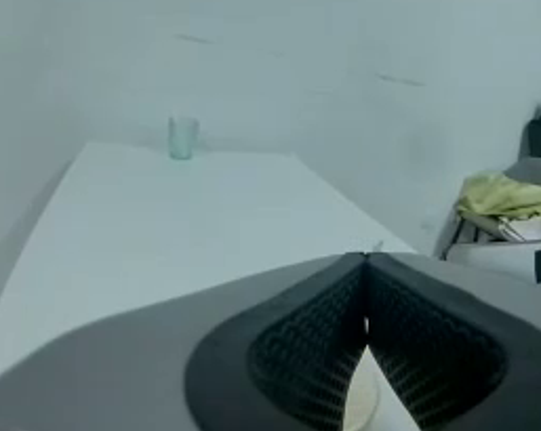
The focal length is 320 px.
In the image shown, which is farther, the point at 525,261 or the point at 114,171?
the point at 114,171

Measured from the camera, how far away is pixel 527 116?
5.004 ft

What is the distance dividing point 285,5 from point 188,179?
59.2 cm

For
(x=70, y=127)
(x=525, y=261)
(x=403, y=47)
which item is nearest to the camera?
(x=525, y=261)

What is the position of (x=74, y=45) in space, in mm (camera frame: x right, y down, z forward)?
(-532, -388, 720)

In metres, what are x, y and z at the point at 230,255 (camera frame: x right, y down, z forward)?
(-0.061, 0.062, 0.522)

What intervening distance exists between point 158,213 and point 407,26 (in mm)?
1069

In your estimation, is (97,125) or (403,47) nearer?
(97,125)

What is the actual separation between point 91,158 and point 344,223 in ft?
1.88

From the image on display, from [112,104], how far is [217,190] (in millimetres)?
412

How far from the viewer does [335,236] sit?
61.0 cm

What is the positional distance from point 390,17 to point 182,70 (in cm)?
76.3

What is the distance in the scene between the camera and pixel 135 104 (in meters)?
0.85

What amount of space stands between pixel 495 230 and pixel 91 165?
159.9 cm

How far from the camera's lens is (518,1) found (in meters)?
1.09

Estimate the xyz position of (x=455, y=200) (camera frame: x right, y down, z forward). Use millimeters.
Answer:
(982, -29, 1554)

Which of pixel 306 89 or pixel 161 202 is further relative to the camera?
pixel 306 89

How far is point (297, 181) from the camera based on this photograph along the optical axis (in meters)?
0.82

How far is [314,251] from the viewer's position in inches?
22.08

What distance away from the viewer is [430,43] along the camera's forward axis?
104.6 cm

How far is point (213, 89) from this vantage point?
892 mm

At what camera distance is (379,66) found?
40.30 inches

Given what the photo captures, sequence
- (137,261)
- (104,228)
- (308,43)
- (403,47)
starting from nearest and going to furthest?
(137,261), (104,228), (308,43), (403,47)
